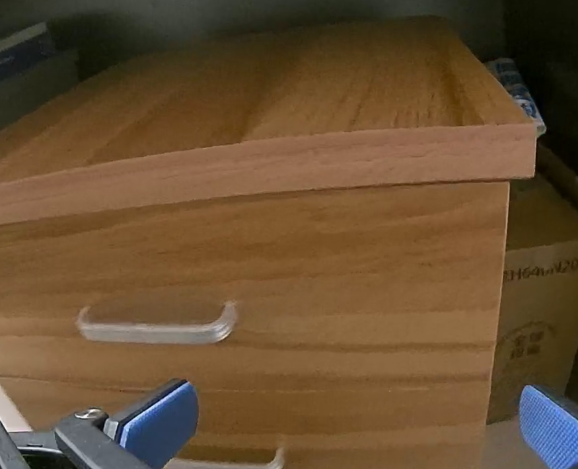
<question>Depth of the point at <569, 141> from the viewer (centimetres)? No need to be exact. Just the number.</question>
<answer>57</answer>
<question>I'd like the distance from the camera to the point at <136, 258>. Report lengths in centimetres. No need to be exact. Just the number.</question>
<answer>26</answer>
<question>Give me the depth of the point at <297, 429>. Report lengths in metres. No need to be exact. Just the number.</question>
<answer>0.32</answer>
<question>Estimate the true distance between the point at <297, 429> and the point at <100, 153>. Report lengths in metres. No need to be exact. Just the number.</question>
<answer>0.21</answer>
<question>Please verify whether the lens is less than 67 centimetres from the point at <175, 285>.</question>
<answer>yep</answer>
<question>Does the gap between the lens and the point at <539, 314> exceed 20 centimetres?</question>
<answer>yep</answer>
